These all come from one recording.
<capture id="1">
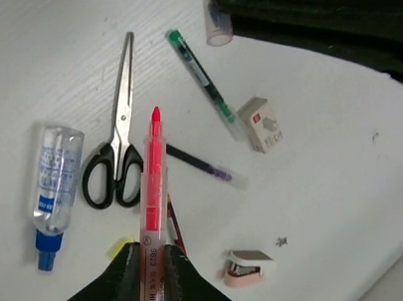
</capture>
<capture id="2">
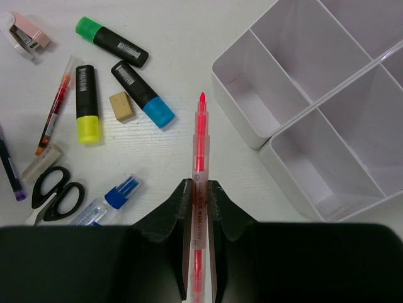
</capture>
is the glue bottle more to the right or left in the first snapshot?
Left

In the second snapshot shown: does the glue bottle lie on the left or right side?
Left

